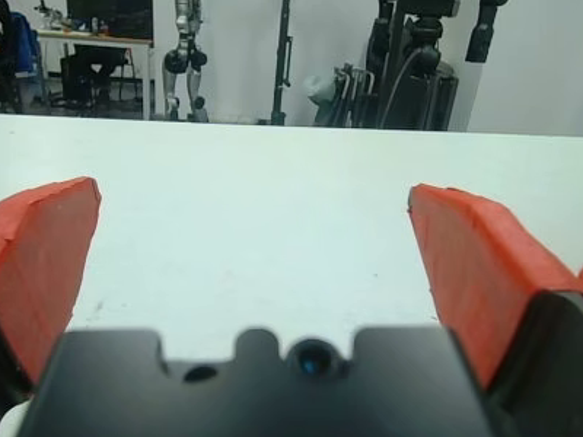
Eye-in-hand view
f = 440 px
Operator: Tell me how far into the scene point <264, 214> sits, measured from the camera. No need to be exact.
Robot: 0.4 m
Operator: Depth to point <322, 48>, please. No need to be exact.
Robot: 2.7 m
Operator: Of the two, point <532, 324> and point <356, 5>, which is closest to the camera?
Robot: Point <532, 324>
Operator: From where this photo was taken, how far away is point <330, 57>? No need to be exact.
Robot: 2.7 m
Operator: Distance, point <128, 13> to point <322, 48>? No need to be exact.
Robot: 1.2 m
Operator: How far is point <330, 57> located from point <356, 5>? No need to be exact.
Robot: 0.3 m
